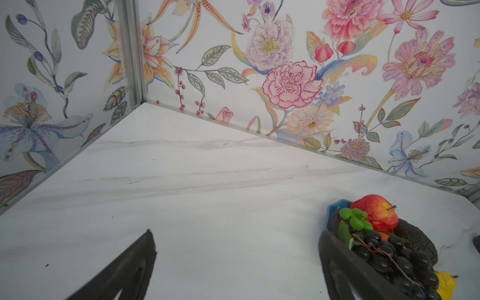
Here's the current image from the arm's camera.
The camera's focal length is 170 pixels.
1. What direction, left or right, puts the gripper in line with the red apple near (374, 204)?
Right.
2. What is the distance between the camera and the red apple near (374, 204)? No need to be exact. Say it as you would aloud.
Thirty-one centimetres.
